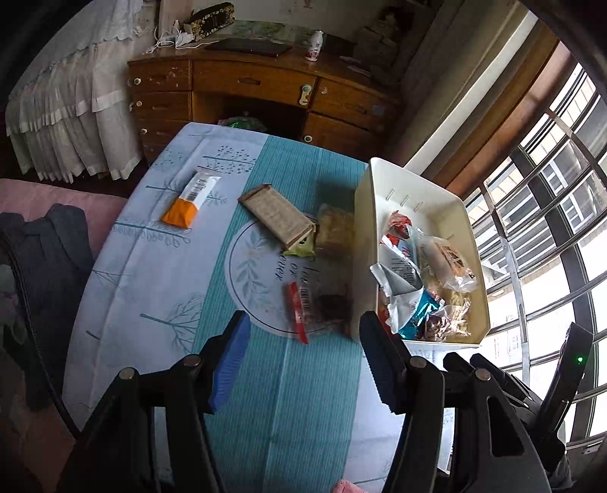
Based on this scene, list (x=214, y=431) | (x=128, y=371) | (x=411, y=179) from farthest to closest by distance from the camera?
(x=411, y=179) → (x=214, y=431) → (x=128, y=371)

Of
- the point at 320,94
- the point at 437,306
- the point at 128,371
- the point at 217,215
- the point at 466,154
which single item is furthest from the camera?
the point at 320,94

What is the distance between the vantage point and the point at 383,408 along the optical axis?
0.904 ft

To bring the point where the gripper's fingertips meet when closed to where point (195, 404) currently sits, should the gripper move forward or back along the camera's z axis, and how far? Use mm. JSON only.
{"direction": "back", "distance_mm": 74}

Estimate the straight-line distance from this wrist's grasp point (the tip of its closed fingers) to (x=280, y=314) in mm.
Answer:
184

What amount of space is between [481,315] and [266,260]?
37.6 centimetres

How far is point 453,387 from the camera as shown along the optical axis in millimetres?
63

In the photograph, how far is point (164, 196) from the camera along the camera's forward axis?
1.118ft

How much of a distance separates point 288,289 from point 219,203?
0.182 m

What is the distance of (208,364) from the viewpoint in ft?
0.249

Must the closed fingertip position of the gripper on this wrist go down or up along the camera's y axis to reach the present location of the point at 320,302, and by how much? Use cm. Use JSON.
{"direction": "down", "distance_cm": 2.8}

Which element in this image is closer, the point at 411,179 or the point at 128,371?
the point at 128,371

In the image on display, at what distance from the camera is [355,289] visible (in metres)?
0.330

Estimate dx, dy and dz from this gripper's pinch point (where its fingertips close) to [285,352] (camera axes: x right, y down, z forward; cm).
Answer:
(-2.2, 8.9, 15.5)

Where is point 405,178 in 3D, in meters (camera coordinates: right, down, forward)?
(0.202, -0.153, 0.406)

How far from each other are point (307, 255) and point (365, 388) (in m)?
0.215

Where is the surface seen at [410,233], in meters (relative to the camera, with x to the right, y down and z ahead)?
(0.188, -0.042, 0.373)

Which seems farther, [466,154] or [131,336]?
[466,154]

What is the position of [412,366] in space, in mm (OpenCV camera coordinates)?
(40, 40, 71)

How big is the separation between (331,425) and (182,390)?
0.275m

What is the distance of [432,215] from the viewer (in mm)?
470

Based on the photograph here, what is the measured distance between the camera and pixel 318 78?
0.645 m

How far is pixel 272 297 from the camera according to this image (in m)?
0.315

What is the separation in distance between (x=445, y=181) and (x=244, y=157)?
66.5 centimetres

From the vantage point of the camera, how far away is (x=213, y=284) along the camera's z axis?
30.2 centimetres

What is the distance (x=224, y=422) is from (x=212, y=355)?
227 millimetres

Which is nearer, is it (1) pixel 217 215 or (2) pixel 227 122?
(1) pixel 217 215
